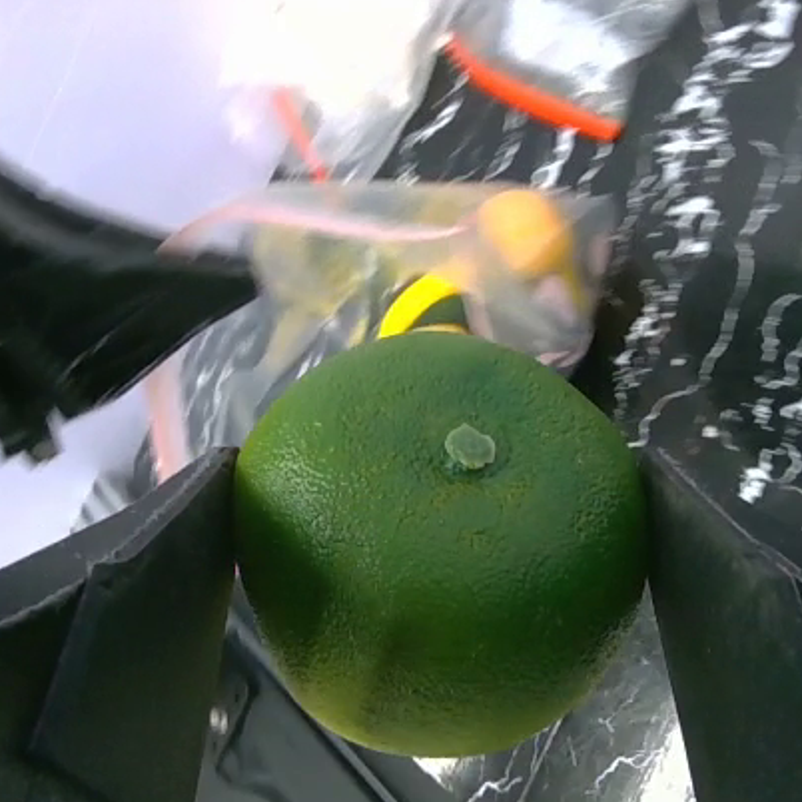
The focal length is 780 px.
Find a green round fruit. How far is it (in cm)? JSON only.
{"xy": [441, 525], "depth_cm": 11.4}
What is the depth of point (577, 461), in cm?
12.6
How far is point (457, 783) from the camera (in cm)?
45.9
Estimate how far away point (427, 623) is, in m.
0.111
